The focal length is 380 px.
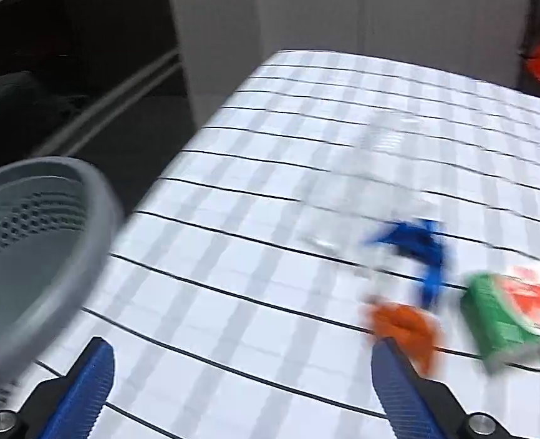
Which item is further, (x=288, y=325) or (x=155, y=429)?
(x=288, y=325)

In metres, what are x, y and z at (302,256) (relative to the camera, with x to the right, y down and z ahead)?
(0.021, 0.024, 0.253)

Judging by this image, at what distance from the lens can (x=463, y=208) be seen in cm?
27.9

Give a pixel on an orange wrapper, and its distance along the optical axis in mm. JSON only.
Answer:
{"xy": [406, 328], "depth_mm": 187}

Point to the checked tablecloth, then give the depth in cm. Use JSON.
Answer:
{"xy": [303, 418], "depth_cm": 17.2}

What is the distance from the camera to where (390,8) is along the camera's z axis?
1025mm

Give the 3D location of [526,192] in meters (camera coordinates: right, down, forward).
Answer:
(0.234, -0.029, 0.292)

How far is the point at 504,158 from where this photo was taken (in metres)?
0.331

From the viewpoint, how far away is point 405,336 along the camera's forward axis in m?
0.184

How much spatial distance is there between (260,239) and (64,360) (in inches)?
6.08

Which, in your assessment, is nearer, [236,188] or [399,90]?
[236,188]

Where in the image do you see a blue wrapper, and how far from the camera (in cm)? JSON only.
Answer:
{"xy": [418, 250], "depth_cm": 23.7}

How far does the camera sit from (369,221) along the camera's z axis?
10.78 inches

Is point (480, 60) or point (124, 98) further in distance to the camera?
point (480, 60)

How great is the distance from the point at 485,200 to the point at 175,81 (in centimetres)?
74.9

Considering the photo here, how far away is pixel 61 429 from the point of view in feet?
0.221

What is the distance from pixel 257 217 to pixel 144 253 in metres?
0.087

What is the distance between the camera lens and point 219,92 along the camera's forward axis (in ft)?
3.461

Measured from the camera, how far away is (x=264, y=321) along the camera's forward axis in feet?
0.714

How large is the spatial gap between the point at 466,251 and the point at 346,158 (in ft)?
0.450
